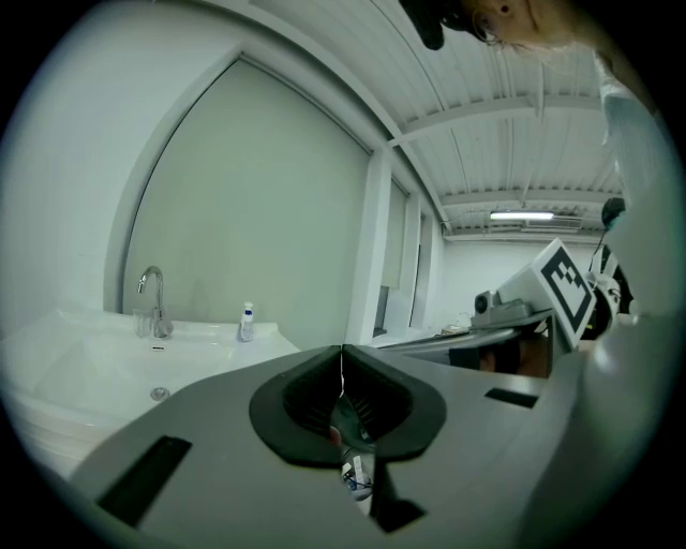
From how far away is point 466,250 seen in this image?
132.89 inches

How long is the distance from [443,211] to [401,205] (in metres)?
1.364

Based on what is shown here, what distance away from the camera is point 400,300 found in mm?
2151

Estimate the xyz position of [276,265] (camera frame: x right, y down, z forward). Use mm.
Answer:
(-395, -37, 936)

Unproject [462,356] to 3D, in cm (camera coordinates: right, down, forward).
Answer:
(7.4, 5.2, 7.8)

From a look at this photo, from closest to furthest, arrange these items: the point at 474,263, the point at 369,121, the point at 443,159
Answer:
the point at 369,121 < the point at 443,159 < the point at 474,263

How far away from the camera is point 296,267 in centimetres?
104.2

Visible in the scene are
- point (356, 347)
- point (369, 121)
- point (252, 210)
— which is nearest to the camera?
point (356, 347)

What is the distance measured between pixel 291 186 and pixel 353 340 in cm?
133.2

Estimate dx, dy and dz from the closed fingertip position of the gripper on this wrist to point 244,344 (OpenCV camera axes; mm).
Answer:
(-411, 253, 475)

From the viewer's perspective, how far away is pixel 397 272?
2.147 metres

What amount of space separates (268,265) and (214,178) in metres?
0.566

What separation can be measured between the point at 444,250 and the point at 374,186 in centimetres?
314.7

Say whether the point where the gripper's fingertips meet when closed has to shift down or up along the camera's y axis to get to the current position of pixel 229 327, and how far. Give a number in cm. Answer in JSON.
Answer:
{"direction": "down", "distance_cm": 19.6}

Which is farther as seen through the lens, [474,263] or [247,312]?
[474,263]

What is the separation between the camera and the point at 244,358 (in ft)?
1.679

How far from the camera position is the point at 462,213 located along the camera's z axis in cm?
289.1

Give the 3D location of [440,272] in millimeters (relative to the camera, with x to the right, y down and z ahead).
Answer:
(2291, 31, 3424)

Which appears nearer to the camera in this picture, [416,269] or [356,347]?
[356,347]

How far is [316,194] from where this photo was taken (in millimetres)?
1123

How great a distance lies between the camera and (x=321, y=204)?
1157 mm

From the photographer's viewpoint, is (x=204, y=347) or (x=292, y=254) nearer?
(x=204, y=347)

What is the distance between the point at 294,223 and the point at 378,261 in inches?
33.02

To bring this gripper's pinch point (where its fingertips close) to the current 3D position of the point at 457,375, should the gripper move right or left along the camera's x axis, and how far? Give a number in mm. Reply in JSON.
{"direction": "right", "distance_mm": 49}

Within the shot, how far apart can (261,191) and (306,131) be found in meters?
0.665

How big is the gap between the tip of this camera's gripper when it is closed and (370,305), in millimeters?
1352

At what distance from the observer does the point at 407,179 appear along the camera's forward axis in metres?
2.052
